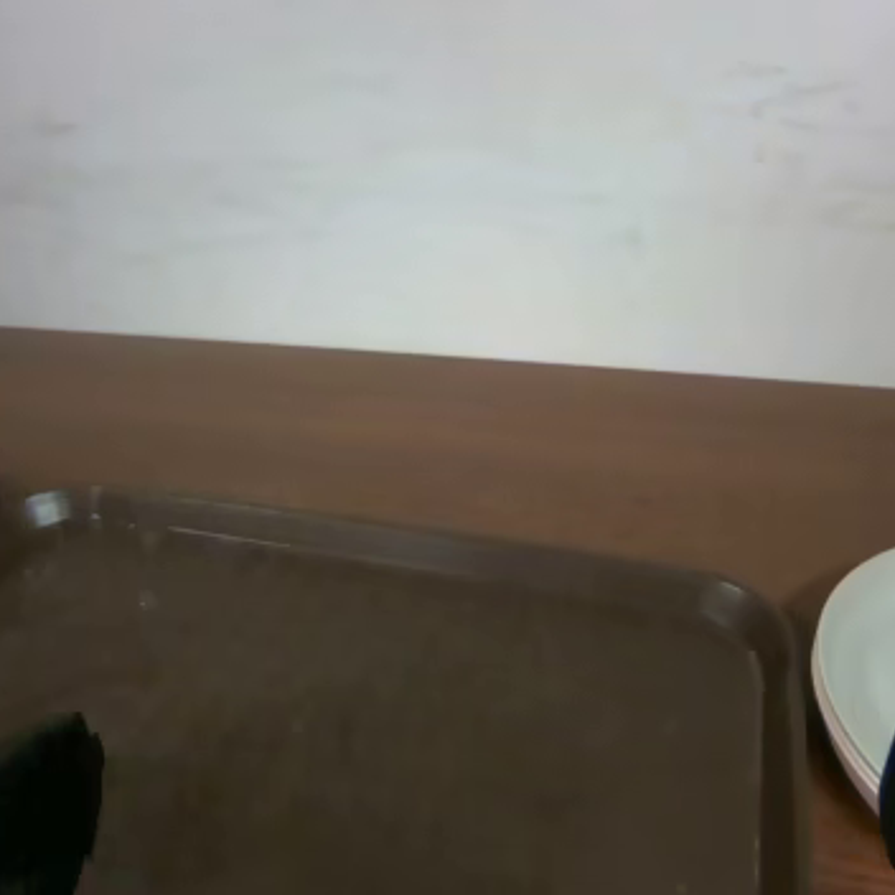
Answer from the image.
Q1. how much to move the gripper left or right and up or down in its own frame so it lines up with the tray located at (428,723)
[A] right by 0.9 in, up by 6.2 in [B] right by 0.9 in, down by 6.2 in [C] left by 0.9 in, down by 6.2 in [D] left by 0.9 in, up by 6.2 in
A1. C

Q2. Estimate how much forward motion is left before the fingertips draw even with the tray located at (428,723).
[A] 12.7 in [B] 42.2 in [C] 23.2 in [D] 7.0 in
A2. D

